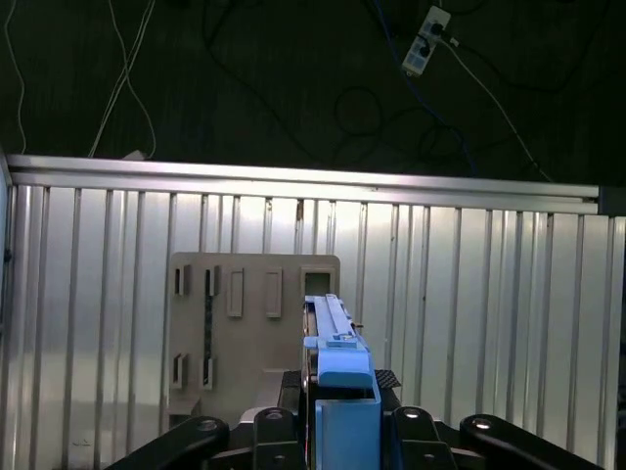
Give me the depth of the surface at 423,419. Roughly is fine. 11cm
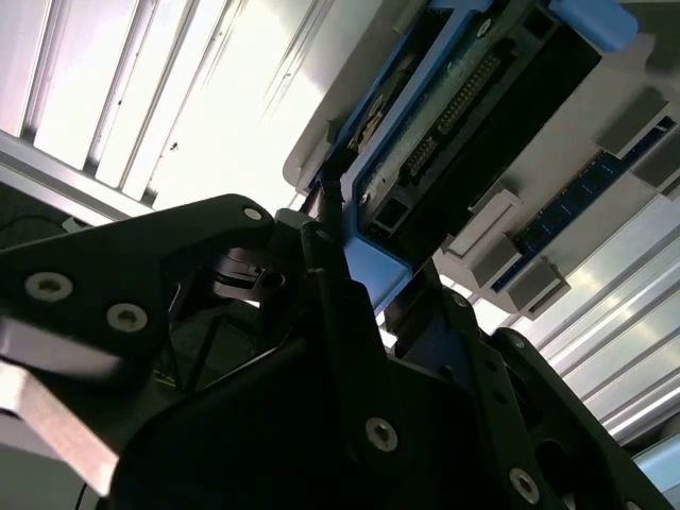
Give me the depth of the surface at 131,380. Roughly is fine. 6cm
